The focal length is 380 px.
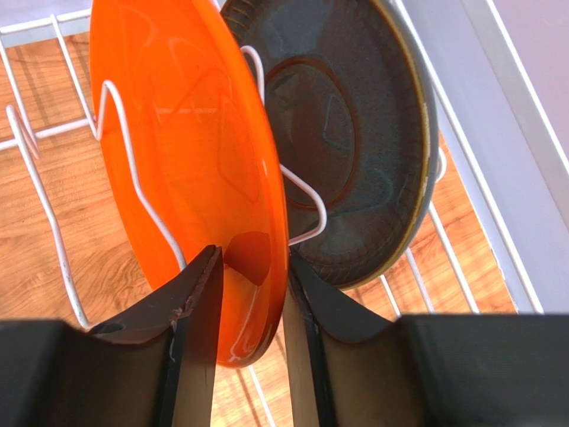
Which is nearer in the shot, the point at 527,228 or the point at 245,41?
the point at 245,41

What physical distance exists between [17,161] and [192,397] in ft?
0.579

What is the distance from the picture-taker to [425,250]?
10.83 inches

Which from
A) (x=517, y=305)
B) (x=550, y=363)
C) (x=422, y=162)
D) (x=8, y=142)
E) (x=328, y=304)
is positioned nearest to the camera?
(x=550, y=363)

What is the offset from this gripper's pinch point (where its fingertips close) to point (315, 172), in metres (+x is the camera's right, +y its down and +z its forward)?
(0.027, -0.034, 0.018)

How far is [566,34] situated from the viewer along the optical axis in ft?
0.825

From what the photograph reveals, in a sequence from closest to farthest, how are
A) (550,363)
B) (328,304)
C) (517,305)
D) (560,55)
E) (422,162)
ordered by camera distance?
1. (550,363)
2. (328,304)
3. (422,162)
4. (560,55)
5. (517,305)

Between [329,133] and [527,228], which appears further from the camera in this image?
[527,228]

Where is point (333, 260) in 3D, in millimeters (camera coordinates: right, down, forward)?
(20, 20, 165)

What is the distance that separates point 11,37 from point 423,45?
306 mm

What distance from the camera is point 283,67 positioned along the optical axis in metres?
0.169

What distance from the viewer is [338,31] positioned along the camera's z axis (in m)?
0.141

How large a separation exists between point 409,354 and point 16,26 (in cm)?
24.9

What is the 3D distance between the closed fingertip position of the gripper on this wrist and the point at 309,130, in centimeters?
6.1

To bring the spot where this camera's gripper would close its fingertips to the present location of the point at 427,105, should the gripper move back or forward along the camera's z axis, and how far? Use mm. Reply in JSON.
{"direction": "back", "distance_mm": 28}

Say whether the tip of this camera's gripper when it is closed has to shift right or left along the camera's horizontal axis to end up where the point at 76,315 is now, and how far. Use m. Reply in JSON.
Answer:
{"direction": "left", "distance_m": 0.094}

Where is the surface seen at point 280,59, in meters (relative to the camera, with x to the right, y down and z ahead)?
(-0.002, -0.068, 0.168)

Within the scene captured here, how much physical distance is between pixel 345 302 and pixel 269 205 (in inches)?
1.14

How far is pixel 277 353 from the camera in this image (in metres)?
0.228

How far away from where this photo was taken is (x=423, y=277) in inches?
10.68

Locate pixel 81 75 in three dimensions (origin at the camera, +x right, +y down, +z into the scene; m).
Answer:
(-0.116, -0.079, 0.207)

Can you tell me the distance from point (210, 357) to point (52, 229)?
0.436 ft

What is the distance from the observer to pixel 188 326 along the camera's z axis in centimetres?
7.8

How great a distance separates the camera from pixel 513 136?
0.990 ft

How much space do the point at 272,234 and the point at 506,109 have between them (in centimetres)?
27.5

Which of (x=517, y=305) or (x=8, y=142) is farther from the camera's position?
(x=517, y=305)

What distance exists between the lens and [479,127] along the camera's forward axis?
32.1cm
